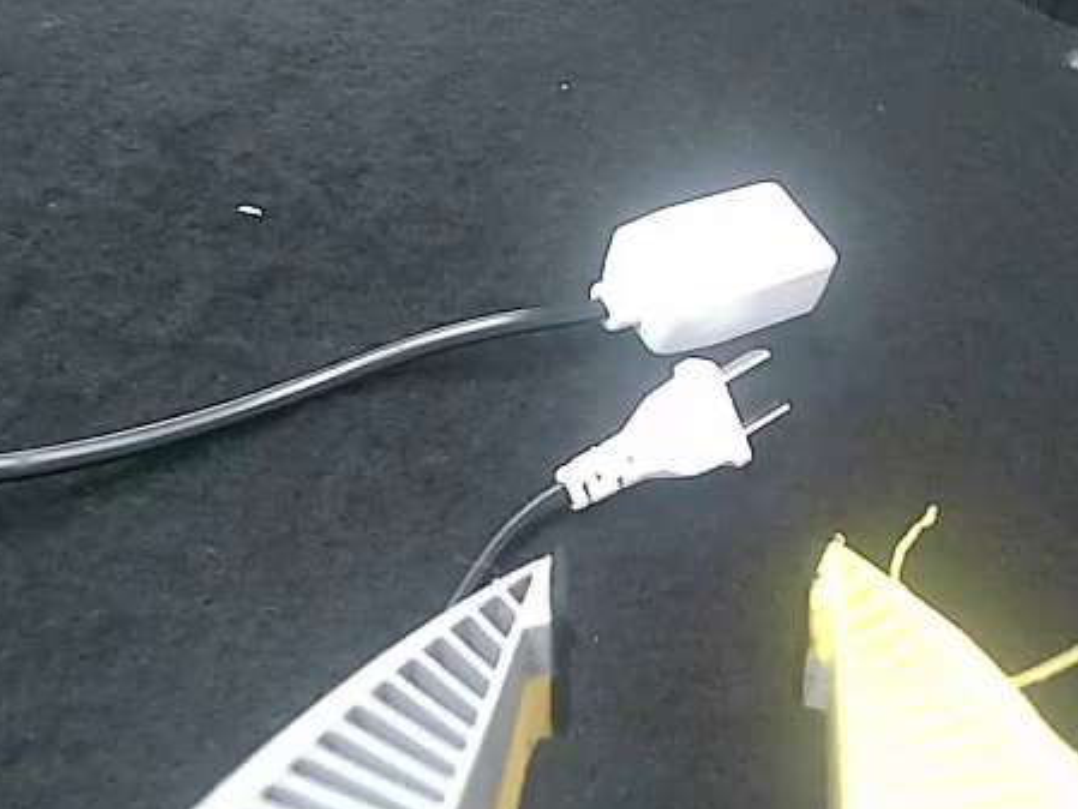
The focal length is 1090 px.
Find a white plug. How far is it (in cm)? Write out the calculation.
Location: (719, 267)
Opposite edges: (604, 305), (818, 233)
Size in pixels = √((818 - 604)² + (305 - 233)²) = 226 px
True size ≈ 5.3 cm
Distance from the camera = focal length × true size / size in pixels = 1090 × 5.3 / 226 = 25.6 cm
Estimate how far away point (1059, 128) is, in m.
0.338
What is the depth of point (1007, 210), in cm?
30.8
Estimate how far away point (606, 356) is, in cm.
23.7
